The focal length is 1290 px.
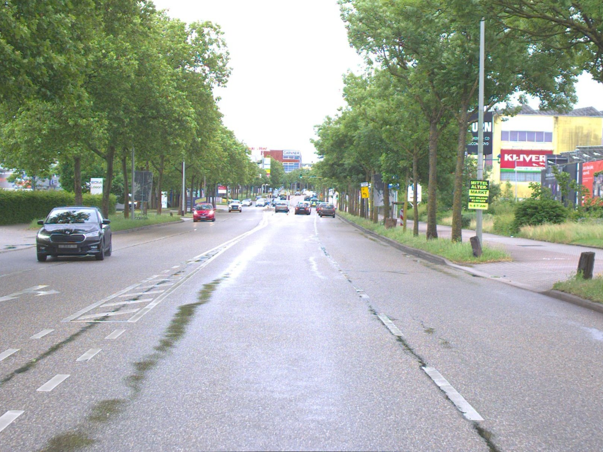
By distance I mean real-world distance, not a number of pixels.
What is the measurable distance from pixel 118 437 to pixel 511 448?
8.41 feet

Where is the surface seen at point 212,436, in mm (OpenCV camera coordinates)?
(-582, 1370, 8464)

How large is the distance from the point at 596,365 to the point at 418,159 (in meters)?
44.9

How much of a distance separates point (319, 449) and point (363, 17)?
3416 centimetres

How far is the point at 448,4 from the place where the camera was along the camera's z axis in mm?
21050

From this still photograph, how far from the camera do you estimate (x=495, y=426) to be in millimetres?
9081

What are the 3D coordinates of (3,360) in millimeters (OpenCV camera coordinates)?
(-2832, 1271, 12267)

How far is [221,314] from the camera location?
57.3 ft

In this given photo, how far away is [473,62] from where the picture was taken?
1656 inches

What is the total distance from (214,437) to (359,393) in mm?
2255

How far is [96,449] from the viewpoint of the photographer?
26.2ft

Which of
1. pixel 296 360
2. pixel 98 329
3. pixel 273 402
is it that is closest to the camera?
pixel 273 402

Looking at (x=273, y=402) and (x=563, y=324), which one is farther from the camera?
(x=563, y=324)

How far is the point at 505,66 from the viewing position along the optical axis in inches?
1608

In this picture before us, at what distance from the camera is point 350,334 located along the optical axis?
15.1 m

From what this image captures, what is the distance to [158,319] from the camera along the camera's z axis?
16.5 meters

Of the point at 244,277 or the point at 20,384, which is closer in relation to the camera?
the point at 20,384

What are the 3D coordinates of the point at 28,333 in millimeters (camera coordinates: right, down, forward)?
(-3089, 1205, 14592)

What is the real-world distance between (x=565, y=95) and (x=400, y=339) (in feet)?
96.8

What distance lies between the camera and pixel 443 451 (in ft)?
26.8

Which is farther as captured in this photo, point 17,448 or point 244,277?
point 244,277

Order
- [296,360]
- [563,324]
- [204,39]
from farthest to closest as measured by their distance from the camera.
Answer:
[204,39], [563,324], [296,360]

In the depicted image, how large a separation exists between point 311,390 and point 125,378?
5.84 feet
